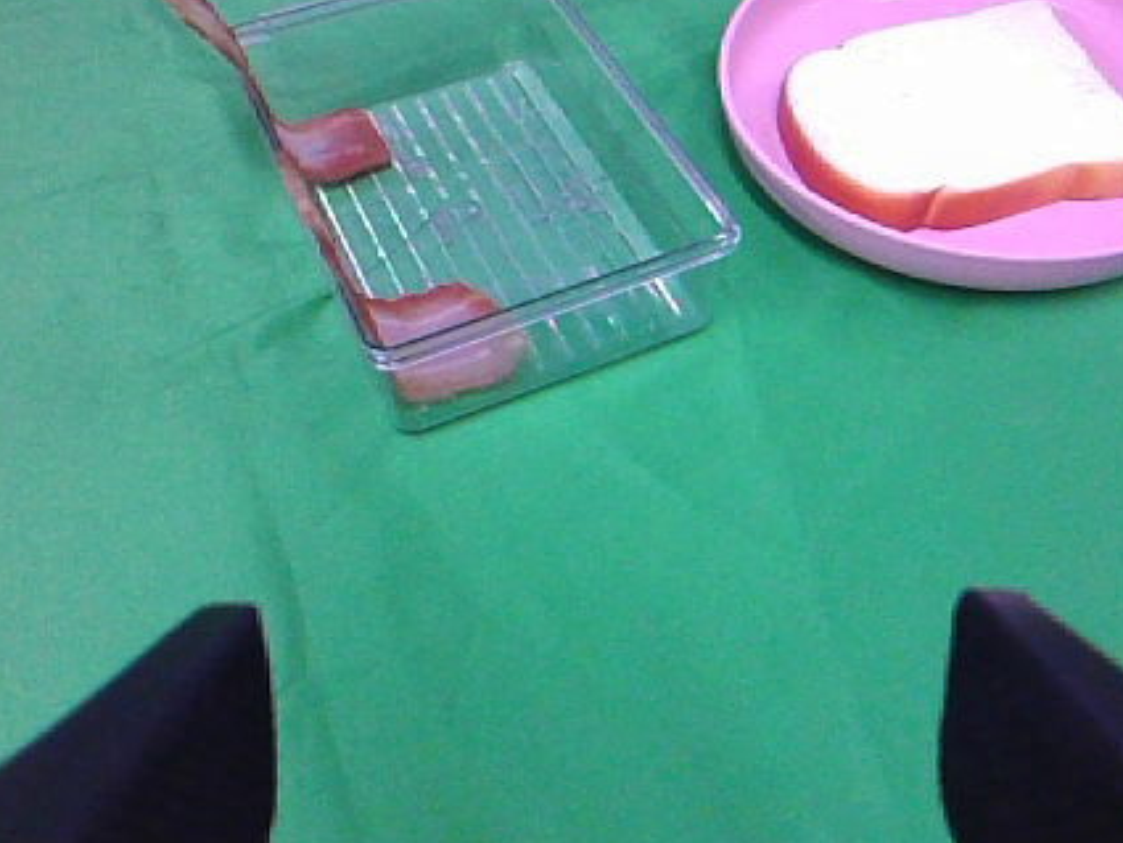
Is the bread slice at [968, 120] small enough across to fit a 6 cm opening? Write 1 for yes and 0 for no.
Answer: 0
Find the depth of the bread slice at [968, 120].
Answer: roughly 0.507 m
